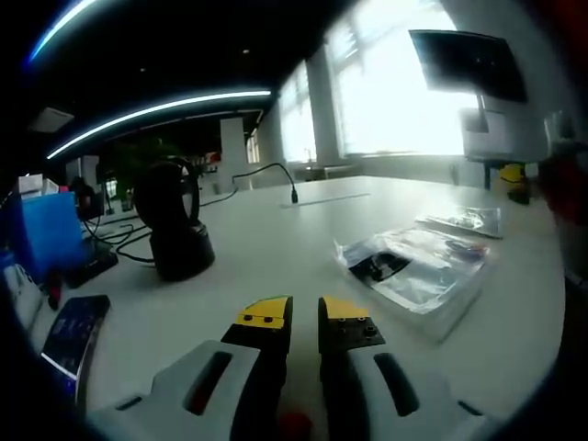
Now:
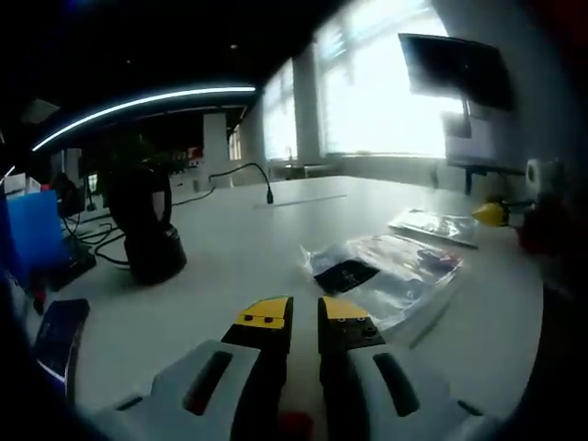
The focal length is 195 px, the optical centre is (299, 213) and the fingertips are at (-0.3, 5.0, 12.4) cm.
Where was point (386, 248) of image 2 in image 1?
[415, 240]
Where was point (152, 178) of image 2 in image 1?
[179, 174]
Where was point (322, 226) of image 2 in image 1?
[347, 223]
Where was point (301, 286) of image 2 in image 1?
[337, 278]
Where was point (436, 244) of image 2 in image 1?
[463, 236]
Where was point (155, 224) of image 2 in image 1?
[184, 220]
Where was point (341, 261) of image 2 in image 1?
[372, 253]
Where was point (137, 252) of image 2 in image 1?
[162, 249]
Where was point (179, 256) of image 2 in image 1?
[207, 253]
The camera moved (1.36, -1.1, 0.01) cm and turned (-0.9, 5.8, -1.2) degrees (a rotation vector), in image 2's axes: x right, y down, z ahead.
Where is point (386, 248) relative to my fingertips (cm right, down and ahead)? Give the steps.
Same point in image 1: (415, 240)
Lens distortion: too large to triangulate
Estimated depth ≈ 23.7 cm
Right of the camera ≈ 11.5 cm
Down from the camera ≈ 4.6 cm
From the fingertips = (right, down, depth) − fingertips = (11.5, 4.6, 23.7) − (-0.3, 5.0, 12.4) = (11.8, -0.4, 11.3) cm
Is that point where the fingertips would close? no
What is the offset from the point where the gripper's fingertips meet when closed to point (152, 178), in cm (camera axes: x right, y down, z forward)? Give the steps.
Same point in image 1: (179, 174)
Lens distortion: large, but it has little effect on this depth
With the camera's turn undone = (179, 174) rotated by (0.9, -5.8, 1.2) degrees = (150, 165)
Parallax in y = 165 − 178 = -13 px
Pixels from centre = 165 − 213 = -48 px
Depth = (focal length × move down − pixels from centre × move ahead) / parallax = (195 × (-1.1) − (-48) × 0.01) / (-13) = (-214.5 − (-0.48)) / (-13) = -214.02 / (-13) = 16.5 cm
Right of the camera ≈ -16.0 cm
Down from the camera ≈ -3.8 cm
From the fingertips = (right, down, depth) − fingertips = (-16.0, -3.8, 16.5) − (-0.3, 5.0, 12.4) = (-15.7, -8.8, 4.1) cm
Is that point where the fingertips would close? no
